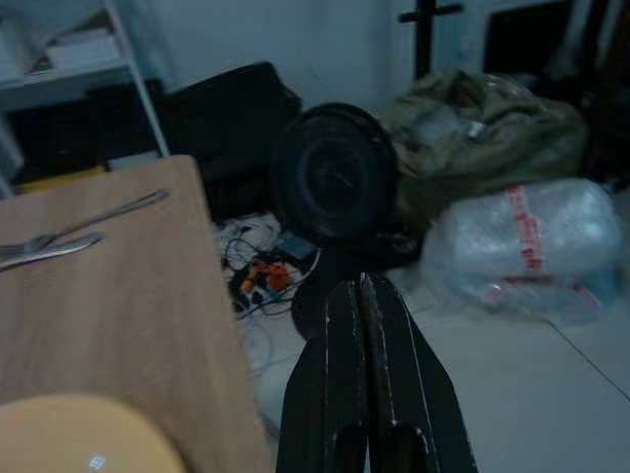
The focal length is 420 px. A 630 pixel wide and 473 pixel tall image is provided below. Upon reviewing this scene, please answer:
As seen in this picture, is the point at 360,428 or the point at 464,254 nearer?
the point at 360,428

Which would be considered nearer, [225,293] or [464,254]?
[225,293]

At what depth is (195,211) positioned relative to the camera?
1.490 feet

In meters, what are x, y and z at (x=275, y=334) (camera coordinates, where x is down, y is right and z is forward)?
(0.279, -0.110, 1.205)

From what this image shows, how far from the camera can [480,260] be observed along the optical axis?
1054 millimetres

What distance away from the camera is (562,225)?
1.01m

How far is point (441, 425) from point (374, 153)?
0.97m

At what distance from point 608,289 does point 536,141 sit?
446 mm

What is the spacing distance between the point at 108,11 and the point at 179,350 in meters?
1.35

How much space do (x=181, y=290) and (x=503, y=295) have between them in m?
0.96

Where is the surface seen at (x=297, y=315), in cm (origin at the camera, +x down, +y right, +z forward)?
(22.8, -5.0, 122.6)

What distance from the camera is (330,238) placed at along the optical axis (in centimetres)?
96.4

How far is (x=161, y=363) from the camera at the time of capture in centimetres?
31.4

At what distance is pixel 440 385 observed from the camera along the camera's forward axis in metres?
0.07

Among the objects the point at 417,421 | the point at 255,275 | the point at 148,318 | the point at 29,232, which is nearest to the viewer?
the point at 417,421

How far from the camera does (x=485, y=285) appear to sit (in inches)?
43.28

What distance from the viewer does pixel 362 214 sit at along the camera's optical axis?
3.282 feet

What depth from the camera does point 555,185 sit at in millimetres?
1092

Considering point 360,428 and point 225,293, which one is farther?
point 225,293

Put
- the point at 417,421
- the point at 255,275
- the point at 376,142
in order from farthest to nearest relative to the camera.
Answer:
the point at 255,275 > the point at 376,142 > the point at 417,421

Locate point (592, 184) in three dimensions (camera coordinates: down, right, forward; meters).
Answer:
(-0.132, 0.705, 1.057)

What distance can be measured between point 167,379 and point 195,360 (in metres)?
0.02

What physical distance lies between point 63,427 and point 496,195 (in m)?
1.11
